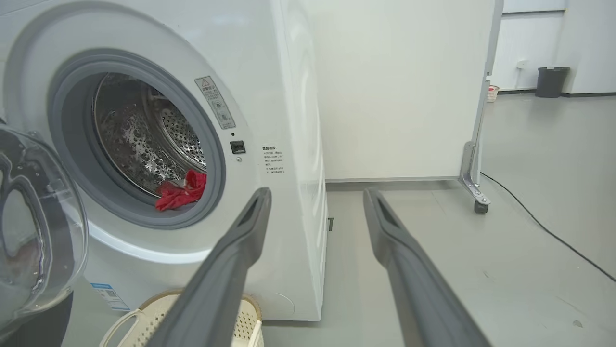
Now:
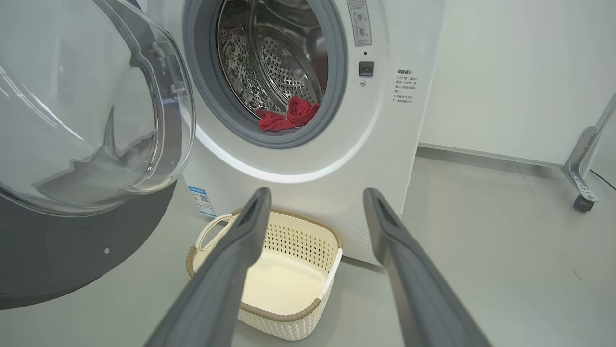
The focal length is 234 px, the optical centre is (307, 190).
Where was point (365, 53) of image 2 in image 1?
[232, 134]
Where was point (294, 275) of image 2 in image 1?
out of view
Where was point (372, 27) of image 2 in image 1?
[232, 112]
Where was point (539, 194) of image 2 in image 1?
[447, 206]
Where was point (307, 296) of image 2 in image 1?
out of view
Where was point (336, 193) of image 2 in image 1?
hidden
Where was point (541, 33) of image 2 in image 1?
[409, 76]
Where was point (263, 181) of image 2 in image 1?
[169, 264]
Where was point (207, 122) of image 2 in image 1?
[99, 214]
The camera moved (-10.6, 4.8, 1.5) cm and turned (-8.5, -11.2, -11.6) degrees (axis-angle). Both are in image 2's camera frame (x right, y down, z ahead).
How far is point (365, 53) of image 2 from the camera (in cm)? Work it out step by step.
In image 1: (232, 134)
Lens distortion: small
Without the rotation = (232, 134) rotated by (8.5, 11.2, 11.6) degrees = (294, 89)
Disparity in x = 294 - 365 = -71 px
Pixels from centre = 294 - 307 = -13 px
Depth = (focal length * move right - pixels from centre * move ahead) / disparity = (234 * (-10.6) - (-13) * 1.5) / (-71) = (-2480.4 - (-19.5)) / (-71) = -2460.9 / (-71) = 34.7 cm
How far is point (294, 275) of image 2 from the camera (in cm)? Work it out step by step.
In image 1: out of view, so can't triangulate
Estimated depth ~ 58.4 cm
